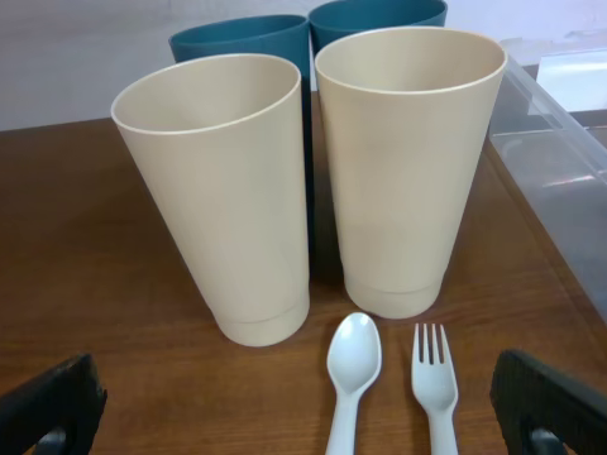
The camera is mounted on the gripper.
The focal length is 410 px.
the white plastic spoon left/right from fingers	3.4 centimeters to the right.
fingertip-to-white plastic fork lateral offset	8.0 centimeters to the right.
the white plastic spoon forward distance from tips along the tool axis	12.6 centimeters.
forward distance from the gripper tips along the tool axis to the white plastic fork	11.2 centimeters.
